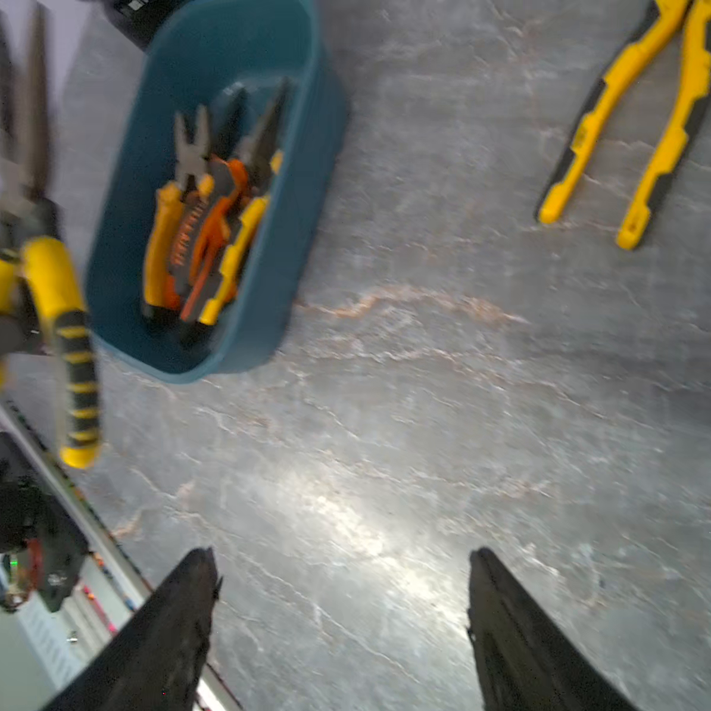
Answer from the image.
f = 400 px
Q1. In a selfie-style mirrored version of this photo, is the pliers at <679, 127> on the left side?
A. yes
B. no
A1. A. yes

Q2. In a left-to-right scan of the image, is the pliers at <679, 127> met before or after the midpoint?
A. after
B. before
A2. A. after

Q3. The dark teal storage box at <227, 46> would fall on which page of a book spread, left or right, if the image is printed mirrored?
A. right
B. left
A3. A. right

